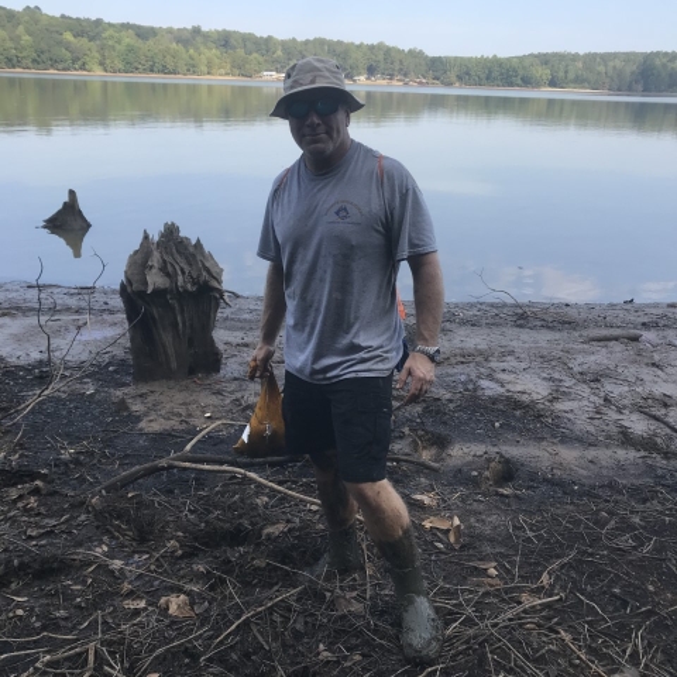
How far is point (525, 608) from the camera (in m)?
3.109
